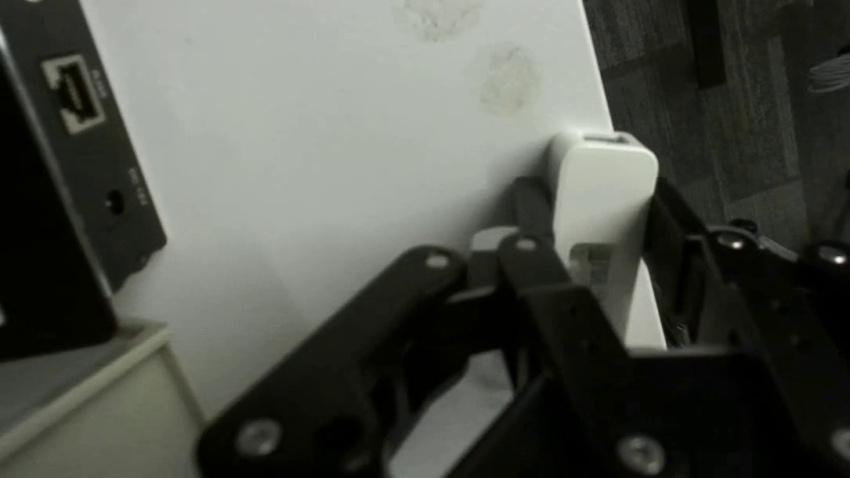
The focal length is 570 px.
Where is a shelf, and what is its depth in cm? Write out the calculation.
Pixel: (312, 94)
Edge pixels: (136, 153), (584, 8)
Size in the image = √((584 - 136)² + (153 - 8)²) = 471 px
Actual size ≈ 13.2 cm
Depth = focal length × actual size / size in the image = 570 × 13.2 / 471 = 16.0 cm
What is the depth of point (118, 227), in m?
0.149
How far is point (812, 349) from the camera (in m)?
0.086
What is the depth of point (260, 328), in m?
0.182
